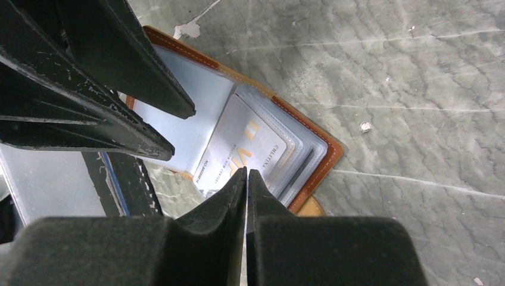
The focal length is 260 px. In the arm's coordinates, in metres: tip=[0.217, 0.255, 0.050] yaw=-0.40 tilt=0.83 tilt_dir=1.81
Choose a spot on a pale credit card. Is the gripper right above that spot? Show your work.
Pale credit card: pixel (246, 144)
Going straight down, the gripper lands at: (262, 166)
Gap right in the image ≈ -0.014 m
Gap up in the image ≈ 0.012 m
Image right, in the arm's axes = (cos(yaw), sin(yaw)) = (cos(-0.40), sin(-0.40)) = (0.921, -0.389)
Image up, in the arm's axes = (-sin(yaw), cos(yaw)) = (0.389, 0.921)
Move = gap right × image right + gap up × image up = -0.014 × (0.921, -0.389) + 0.012 × (0.389, 0.921) = (-0.008, 0.016) m
Target = tip + move = (0.217, 0.255) + (-0.008, 0.016) = (0.209, 0.271) m
Length of the move = √((-0.008)² + 0.016²) = 0.018 m
Lined up (within 0.02 m)? 0.018 < 0.02, so yes
